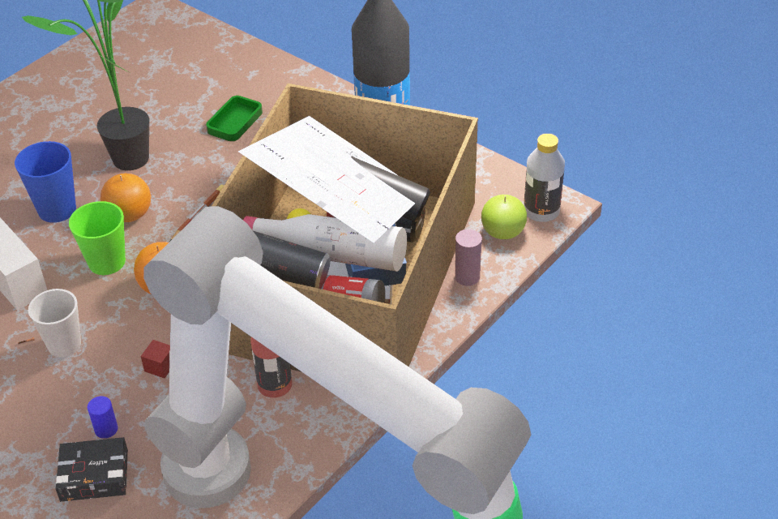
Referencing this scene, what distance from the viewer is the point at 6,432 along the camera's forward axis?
1650 millimetres

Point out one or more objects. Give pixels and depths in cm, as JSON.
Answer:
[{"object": "pencil", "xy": [205, 203], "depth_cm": 194.7}, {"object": "cylinder", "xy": [468, 257], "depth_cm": 178.3}]

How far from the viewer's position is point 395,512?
2.606m

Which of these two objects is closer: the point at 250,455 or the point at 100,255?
the point at 250,455

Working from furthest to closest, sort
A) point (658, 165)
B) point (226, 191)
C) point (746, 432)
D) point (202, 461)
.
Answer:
point (658, 165), point (746, 432), point (226, 191), point (202, 461)

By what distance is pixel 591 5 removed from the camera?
3.922m

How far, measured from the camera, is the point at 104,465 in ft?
5.164

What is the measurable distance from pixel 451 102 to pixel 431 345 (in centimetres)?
193.3

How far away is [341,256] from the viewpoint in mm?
1699

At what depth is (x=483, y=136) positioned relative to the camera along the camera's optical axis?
136.75 inches

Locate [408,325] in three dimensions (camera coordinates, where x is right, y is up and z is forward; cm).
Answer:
(2.6, -8.8, 165.9)

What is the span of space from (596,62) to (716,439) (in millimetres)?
1391

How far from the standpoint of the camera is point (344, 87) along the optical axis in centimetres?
217.0

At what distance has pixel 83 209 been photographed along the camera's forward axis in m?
1.834

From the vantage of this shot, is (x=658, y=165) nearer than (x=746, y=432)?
No

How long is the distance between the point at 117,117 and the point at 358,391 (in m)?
0.941

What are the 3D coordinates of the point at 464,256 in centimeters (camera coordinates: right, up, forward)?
(10.9, 0.4, 178.3)

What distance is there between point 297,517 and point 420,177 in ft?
1.997
